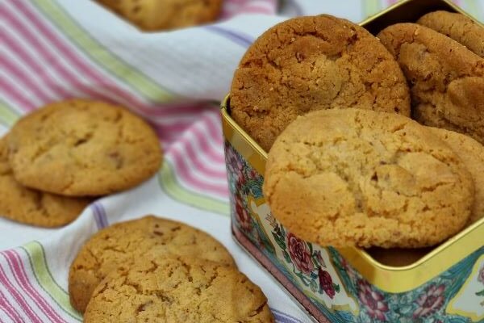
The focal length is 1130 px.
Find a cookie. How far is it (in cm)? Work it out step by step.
Location: (366, 182)
Endpoints: (266, 167), (473, 196)
Apparent size = √((473 - 266)² + (196 - 167)²) = 209 px
Real size ≈ 7.4 cm
Distance from the camera = focal length · real size / apparent size = 1130 · 7.4 / 209 = 40.0 cm
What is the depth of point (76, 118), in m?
0.563
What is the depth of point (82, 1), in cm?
58.3
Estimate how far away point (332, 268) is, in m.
0.420
